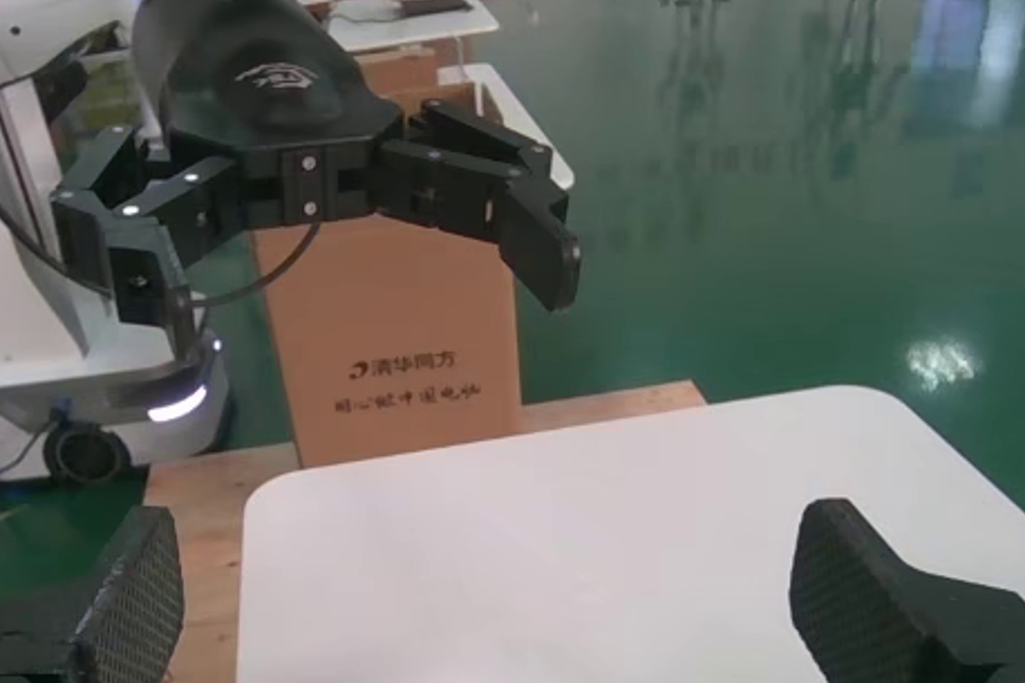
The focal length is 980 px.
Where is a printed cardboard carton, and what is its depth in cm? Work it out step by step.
Location: (397, 359)
Edges: (277, 352), (516, 315)
Span in pixels = √((516 − 277)² + (352 − 315)²) = 242 px
Real span ≈ 35.6 cm
Depth = focal length × real span ÷ span in pixels = 980 × 35.6 ÷ 242 = 144.2 cm
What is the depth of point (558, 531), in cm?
71.4
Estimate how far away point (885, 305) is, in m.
2.153
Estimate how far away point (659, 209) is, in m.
2.638
